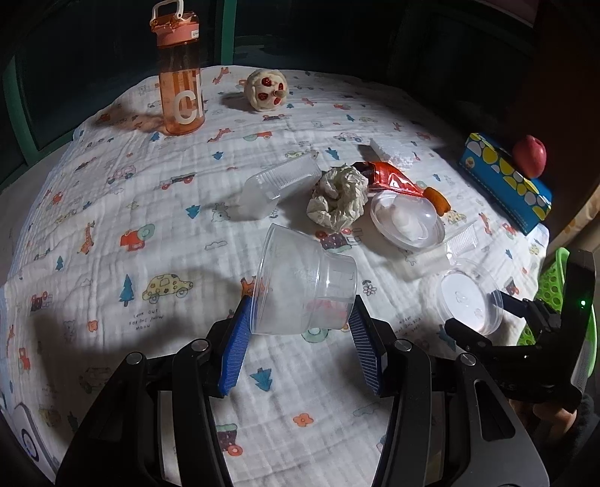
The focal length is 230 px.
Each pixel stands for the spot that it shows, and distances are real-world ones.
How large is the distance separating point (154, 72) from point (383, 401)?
715 mm

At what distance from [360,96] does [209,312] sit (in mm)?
630

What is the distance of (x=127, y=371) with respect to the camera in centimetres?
5.2

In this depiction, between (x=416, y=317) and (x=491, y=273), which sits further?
(x=491, y=273)

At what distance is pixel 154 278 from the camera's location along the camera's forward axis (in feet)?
0.586

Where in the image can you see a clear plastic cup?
(303,288)

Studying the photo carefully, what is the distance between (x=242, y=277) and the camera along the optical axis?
0.637ft

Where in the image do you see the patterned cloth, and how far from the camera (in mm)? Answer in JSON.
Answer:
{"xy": [149, 224], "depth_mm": 211}

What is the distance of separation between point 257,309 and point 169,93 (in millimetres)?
349

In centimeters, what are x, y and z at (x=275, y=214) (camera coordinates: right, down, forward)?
(-2.8, -2.9, 24.1)

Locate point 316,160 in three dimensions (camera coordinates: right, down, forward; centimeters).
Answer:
(2.1, -11.3, 30.9)

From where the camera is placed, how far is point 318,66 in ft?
1.813

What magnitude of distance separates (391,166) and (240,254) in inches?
6.79

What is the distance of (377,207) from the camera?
0.771ft

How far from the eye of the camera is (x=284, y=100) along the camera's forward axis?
1.273 ft

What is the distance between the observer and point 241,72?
445 mm

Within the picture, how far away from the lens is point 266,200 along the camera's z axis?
20.6cm

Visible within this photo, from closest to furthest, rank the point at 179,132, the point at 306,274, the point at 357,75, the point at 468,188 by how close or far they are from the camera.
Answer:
the point at 306,274 < the point at 179,132 < the point at 468,188 < the point at 357,75

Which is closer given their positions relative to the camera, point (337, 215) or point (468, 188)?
point (337, 215)
